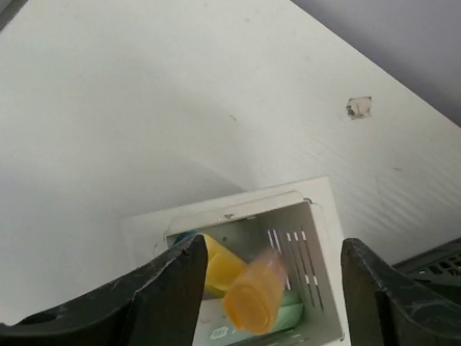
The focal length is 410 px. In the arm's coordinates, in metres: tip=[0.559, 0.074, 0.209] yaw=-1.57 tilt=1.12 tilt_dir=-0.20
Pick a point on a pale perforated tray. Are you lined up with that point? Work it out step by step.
Pale perforated tray: pixel (310, 258)
Where the gripper would land if lowered vertically: (235, 254)
Gap right in the picture ≈ 0.046 m
Gap up in the picture ≈ 0.000 m
Picture right, in the arm's axes = (cos(yaw), sin(yaw)) = (cos(-1.57), sin(-1.57)) = (0.001, -1.000)
Picture up, in the arm's axes = (-sin(yaw), cos(yaw)) = (1.000, 0.001)
Move = gap right × picture right + gap up × picture up = 0.046 × (0.001, -1.000) + 0.000 × (1.000, 0.001) = (0.000, -0.046) m
New position = tip + move = (0.559, 0.074) + (0.000, -0.046) = (0.559, 0.028) m
Distance to move = √(0.000² + (-0.046)²) = 0.046 m
Lined up (within 0.02 m)? 0.046 ≥ 0.02, so no
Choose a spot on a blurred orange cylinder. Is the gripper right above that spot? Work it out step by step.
Blurred orange cylinder: pixel (251, 297)
Where the gripper would land if lowered vertically: (235, 254)
Gap right in the picture ≈ 0.002 m
Gap up in the picture ≈ -0.019 m
Picture right, in the arm's axes = (cos(yaw), sin(yaw)) = (cos(-1.57), sin(-1.57)) = (0.001, -1.000)
Picture up, in the arm's axes = (-sin(yaw), cos(yaw)) = (1.000, 0.001)
Move = gap right × picture right + gap up × picture up = 0.002 × (0.001, -1.000) + (-0.019) × (1.000, 0.001) = (-0.019, -0.002) m
New position = tip + move = (0.559, 0.074) + (-0.019, -0.002) = (0.540, 0.072) m
Distance to move = √((-0.019)² + (-0.002)²) = 0.019 m
Lined up (within 0.02 m)? 0.019 < 0.02, so yes
